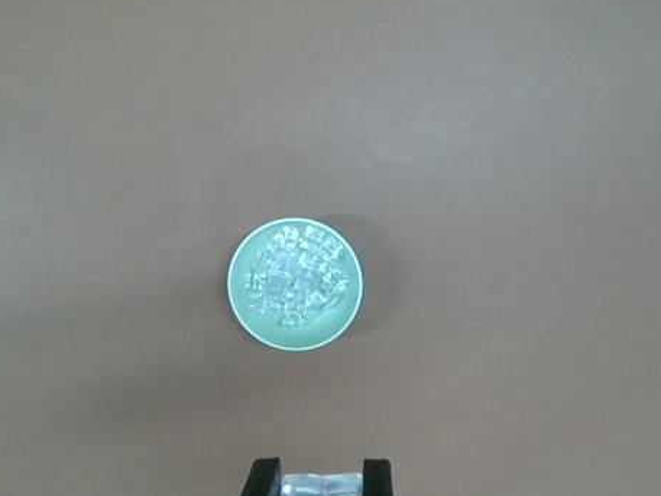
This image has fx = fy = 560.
**Question:** dist the pale green ice bowl seen at (297, 284) to the point at (624, 276)? Reply in plain English.
**Answer:** My estimate is 14.1 in.

**Question:** dist the point at (97, 356) to the point at (195, 370)? Reply in plain English.
**Answer:** My estimate is 4.3 in.

**Question:** dist the point at (373, 495) to the point at (45, 336)? Reply in plain English.
**Answer:** My estimate is 23.3 in.

**Question:** dist the point at (100, 285) to the point at (570, 23)? Reply in plain English.
**Answer:** My estimate is 22.3 in.

**Question:** please estimate depth for the point at (100, 285)
Reply in plain English.
**Answer:** I'd say 24.3 in.

**Question:** quick q: the pale green ice bowl seen at (297, 284) under 13 in from the cam? Reply YES or NO.
**Answer:** NO.

**Question:** The point at (570, 23) is how far from the camera? Reply in plain English.
**Answer:** 22.6 in from the camera.

**Question:** Depth of the point at (45, 336) from the viewer? Reply in plain English.
**Answer:** Somewhere near 24.6 in.

